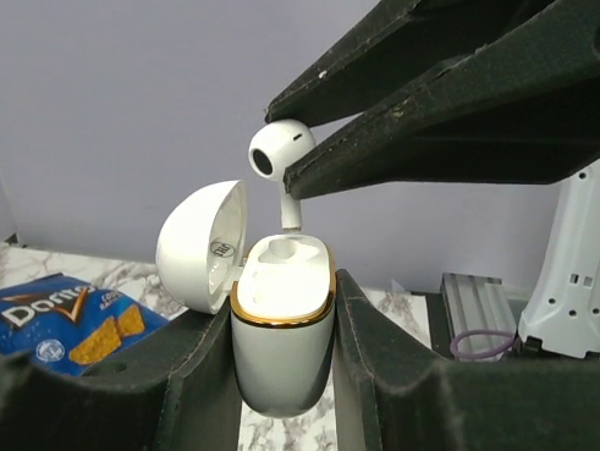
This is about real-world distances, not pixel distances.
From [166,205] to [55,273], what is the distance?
0.196 meters

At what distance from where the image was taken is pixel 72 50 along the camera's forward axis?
68.2cm

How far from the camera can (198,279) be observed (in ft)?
0.310

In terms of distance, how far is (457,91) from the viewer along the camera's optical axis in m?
0.097

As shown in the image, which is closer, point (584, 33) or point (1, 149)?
point (584, 33)

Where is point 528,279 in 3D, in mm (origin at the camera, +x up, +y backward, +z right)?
(-85, -743, 360)

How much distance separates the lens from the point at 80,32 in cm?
66.8

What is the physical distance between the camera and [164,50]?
66.1cm

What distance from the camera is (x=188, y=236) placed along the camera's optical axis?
0.097 metres

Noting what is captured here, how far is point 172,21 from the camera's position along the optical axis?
64.0 cm

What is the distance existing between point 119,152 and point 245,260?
2.266 feet

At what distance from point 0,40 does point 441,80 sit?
788 millimetres

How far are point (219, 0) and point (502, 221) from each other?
50.5cm

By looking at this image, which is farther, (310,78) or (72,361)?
(72,361)

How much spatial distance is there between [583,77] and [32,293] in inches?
26.15

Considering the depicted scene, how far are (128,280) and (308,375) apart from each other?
0.690 m

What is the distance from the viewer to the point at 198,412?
7.7 centimetres

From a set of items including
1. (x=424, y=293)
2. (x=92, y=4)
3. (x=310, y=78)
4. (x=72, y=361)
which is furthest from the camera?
(x=424, y=293)

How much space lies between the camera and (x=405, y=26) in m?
0.106

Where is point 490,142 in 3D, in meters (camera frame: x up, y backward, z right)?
(0.022, -0.125, 0.051)

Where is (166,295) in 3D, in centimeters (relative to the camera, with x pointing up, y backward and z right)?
(-10.2, -70.4, -19.4)

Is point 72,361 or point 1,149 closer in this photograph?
point 72,361

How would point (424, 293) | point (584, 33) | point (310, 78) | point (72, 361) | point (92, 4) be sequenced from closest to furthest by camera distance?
point (584, 33) < point (310, 78) < point (72, 361) < point (92, 4) < point (424, 293)
